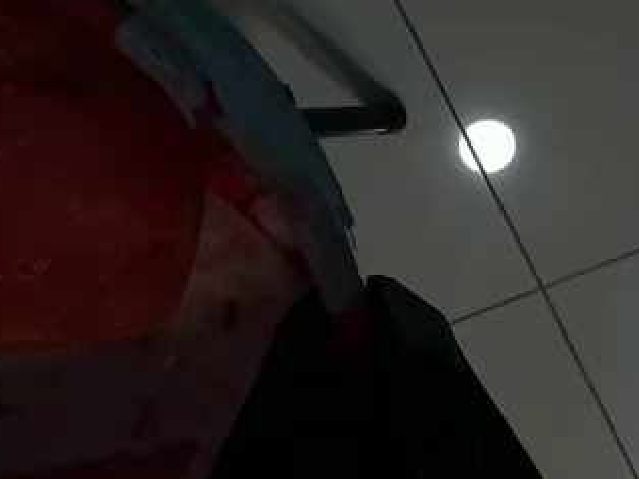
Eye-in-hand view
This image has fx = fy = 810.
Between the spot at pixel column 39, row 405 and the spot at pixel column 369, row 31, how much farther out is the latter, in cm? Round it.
53 cm
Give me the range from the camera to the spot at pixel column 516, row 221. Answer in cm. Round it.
77 cm
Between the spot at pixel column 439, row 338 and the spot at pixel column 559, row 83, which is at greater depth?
the spot at pixel column 559, row 83
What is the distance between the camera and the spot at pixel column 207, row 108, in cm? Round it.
8 cm
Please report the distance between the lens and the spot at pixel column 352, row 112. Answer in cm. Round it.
70 cm
